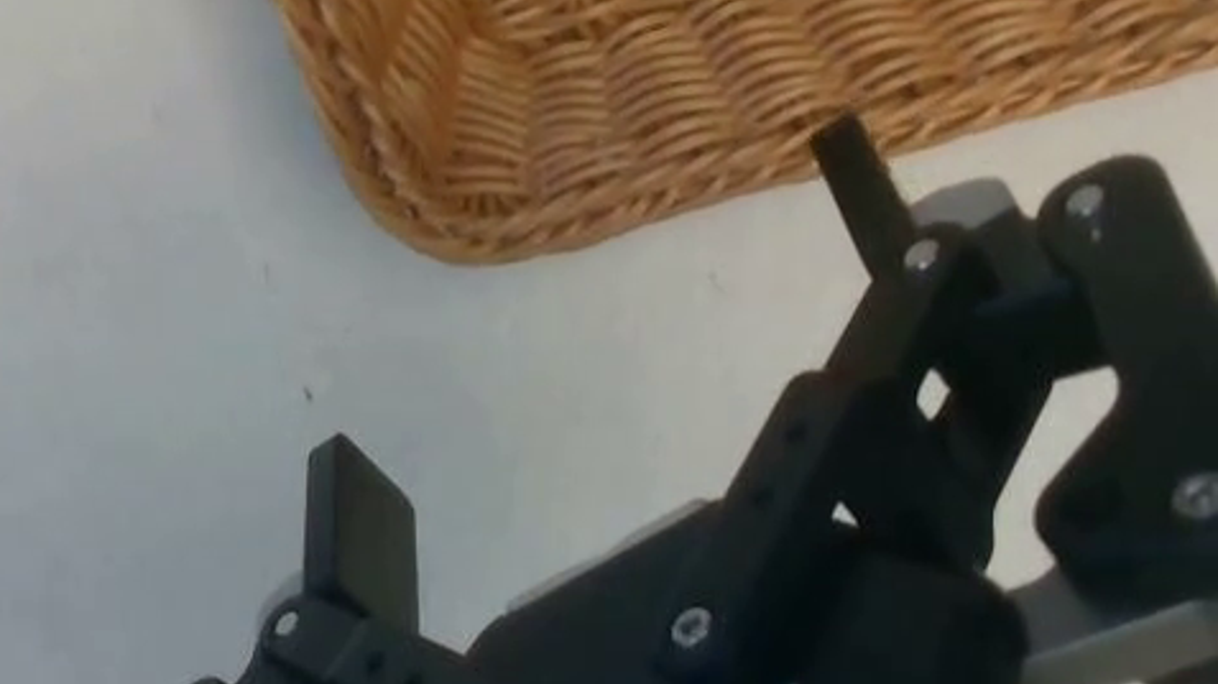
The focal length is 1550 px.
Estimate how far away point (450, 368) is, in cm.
46.9
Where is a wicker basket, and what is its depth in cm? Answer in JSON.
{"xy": [545, 72], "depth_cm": 39.4}
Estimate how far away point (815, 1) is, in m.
0.377
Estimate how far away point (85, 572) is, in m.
0.524
